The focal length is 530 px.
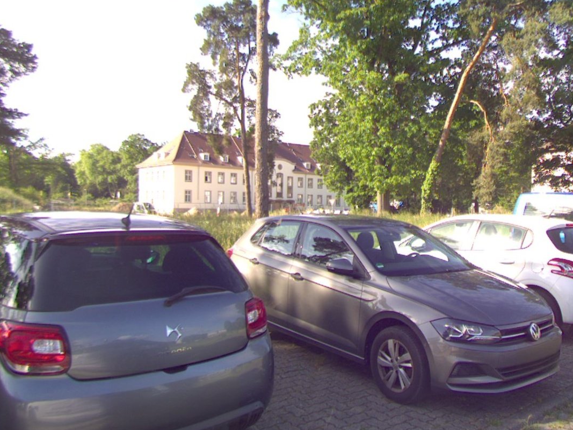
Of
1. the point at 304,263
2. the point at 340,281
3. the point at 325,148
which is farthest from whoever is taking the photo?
the point at 325,148

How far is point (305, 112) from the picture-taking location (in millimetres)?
72674

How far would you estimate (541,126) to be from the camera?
152 feet

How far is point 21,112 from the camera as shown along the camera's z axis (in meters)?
43.4

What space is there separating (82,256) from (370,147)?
132 feet

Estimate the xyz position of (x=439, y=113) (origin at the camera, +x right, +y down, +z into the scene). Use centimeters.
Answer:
(1392, -881, 4721)

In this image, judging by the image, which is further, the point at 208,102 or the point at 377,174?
the point at 208,102

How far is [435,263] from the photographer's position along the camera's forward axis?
5046 mm

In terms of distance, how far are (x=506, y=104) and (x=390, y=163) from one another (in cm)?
1006

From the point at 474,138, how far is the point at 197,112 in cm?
2646

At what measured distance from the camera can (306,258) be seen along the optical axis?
17.7 feet

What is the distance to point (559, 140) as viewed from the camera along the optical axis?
46032mm

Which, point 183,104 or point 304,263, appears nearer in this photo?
point 304,263

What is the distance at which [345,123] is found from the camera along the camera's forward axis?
44.1 meters

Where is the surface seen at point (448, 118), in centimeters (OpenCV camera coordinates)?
(1217, -694, 3905)

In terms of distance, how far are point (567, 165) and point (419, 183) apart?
13.3 meters

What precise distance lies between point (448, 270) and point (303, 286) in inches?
55.7

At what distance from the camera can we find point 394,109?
1623 inches

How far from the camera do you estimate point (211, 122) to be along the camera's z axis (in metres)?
53.2

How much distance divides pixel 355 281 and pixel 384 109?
138 feet

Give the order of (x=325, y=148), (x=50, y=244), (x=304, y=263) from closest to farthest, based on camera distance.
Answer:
(x=50, y=244) → (x=304, y=263) → (x=325, y=148)

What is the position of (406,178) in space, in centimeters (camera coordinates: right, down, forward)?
(959, -279, 4144)
